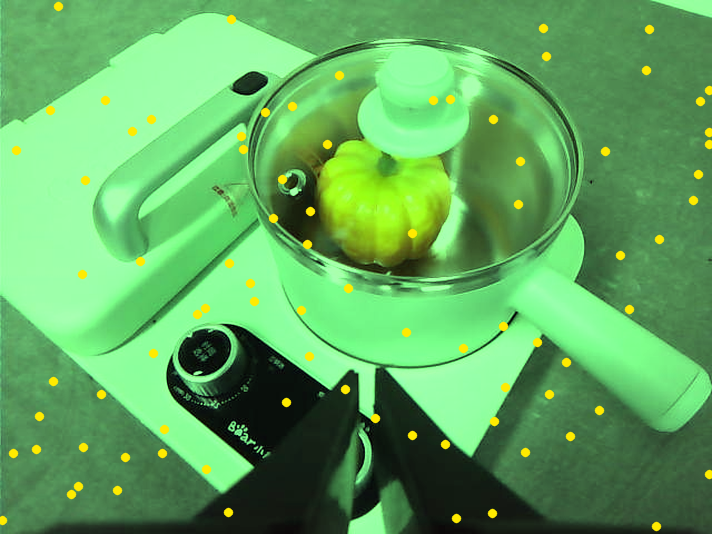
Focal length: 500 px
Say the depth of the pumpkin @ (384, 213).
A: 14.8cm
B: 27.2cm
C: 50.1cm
B
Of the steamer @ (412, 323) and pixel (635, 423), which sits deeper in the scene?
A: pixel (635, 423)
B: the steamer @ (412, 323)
A
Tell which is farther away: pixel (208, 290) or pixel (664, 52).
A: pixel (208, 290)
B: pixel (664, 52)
B
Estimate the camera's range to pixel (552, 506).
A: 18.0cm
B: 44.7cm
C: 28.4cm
C
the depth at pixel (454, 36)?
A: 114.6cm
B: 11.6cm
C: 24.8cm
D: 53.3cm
D
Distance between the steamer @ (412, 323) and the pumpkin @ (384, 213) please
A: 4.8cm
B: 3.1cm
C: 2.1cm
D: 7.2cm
D
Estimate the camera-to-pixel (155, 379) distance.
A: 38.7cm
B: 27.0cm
B
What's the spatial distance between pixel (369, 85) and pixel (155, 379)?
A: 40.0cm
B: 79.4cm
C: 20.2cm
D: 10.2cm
C
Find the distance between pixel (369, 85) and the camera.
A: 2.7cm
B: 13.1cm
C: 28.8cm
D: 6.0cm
C
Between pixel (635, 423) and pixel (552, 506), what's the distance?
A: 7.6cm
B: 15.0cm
A
